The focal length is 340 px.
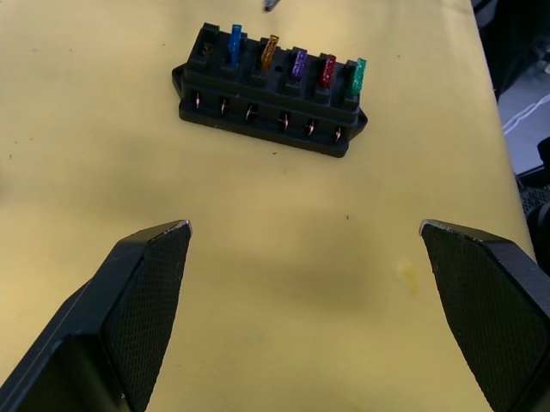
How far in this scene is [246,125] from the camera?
0.192 meters

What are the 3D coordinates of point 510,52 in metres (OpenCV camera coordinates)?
(0.601, -0.389, 0.844)

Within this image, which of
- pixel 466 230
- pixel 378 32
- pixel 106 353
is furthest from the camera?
pixel 378 32

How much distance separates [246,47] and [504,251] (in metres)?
0.170

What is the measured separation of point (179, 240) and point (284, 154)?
0.121 meters

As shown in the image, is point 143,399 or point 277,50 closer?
point 143,399

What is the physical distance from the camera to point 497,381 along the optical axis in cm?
6.9

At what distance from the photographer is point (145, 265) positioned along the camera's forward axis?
6.9cm

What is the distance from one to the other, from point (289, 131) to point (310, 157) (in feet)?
0.073

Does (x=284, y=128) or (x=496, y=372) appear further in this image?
(x=284, y=128)

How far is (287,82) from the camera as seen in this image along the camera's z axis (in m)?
0.180

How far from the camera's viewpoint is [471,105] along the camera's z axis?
25.6 centimetres

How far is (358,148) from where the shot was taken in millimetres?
214

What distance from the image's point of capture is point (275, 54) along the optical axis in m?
0.192

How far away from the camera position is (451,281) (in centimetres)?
8.7

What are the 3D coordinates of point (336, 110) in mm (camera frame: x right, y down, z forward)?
(34, -51, 183)

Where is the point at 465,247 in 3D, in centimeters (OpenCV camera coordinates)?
(4.6, 1.0, 8.0)

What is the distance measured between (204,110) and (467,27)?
0.271 meters

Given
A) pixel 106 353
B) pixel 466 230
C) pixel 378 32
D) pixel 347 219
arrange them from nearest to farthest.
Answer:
1. pixel 106 353
2. pixel 466 230
3. pixel 347 219
4. pixel 378 32

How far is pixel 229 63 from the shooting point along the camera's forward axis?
7.17 inches

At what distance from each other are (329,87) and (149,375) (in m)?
0.163

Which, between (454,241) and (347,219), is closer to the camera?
(454,241)
